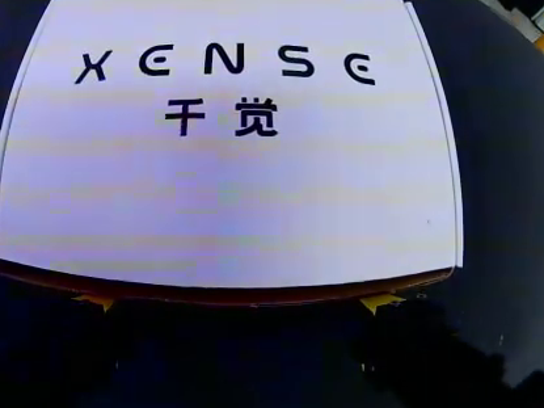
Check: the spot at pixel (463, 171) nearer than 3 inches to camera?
no
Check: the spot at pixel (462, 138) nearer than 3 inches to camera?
no
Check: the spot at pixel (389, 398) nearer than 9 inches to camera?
yes
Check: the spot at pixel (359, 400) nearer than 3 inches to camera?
no
